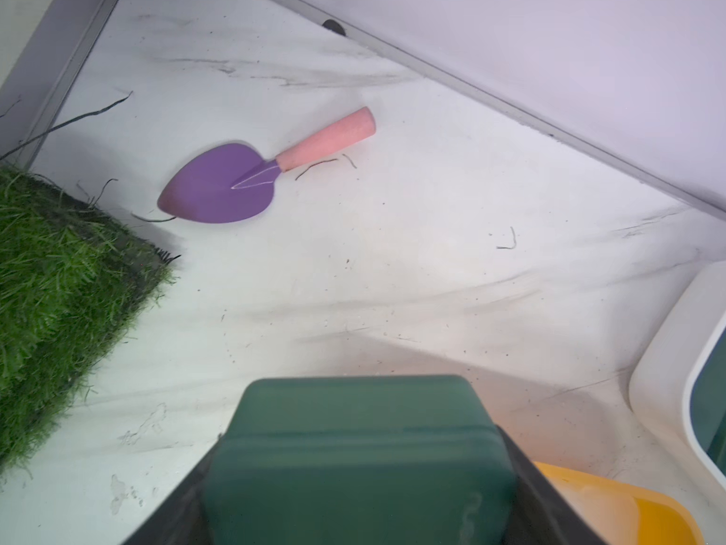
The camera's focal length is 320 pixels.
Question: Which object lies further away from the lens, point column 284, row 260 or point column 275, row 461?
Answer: Point column 284, row 260.

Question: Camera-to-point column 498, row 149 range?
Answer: 14.4 inches.

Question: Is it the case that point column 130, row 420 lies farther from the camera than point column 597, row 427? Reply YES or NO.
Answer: NO.

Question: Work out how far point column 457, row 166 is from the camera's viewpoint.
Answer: 14.0 inches.

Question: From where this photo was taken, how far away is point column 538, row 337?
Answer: 13.8 inches.

